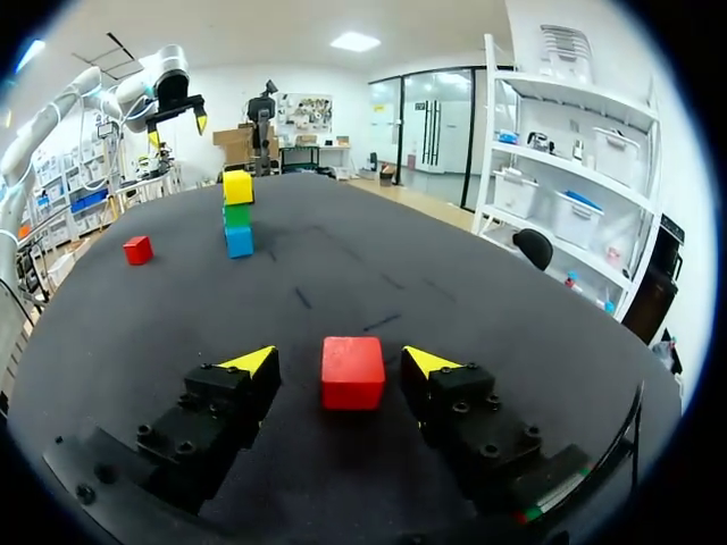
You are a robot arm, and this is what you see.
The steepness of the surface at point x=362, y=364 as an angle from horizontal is 3°.
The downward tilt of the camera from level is 31°.
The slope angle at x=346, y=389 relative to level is 85°.
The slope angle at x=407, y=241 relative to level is 0°.
